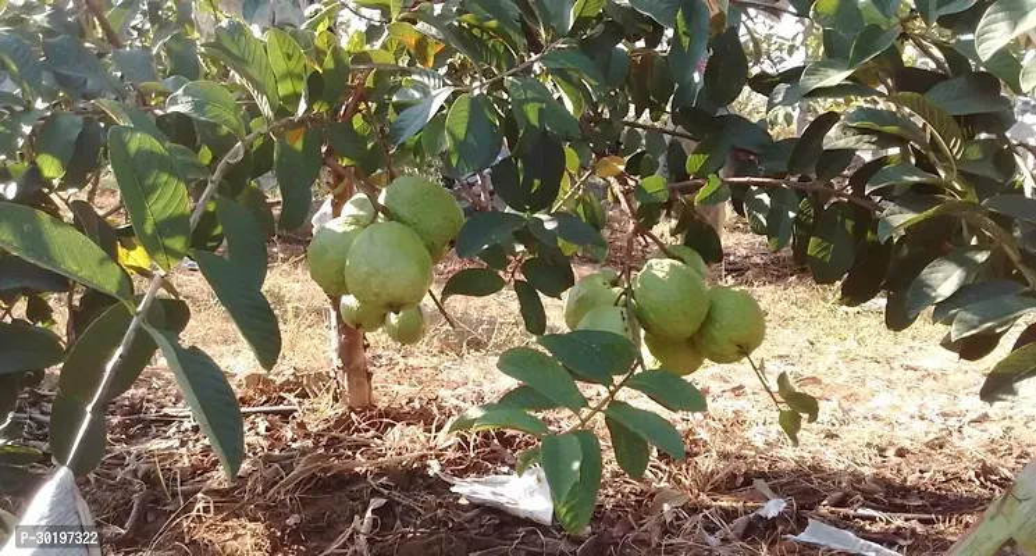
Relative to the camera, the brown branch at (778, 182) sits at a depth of 4.8 ft.
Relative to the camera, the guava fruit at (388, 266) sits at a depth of 4.0 ft.
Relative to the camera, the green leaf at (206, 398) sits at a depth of 3.3 ft.
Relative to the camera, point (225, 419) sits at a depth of 3.3 ft.
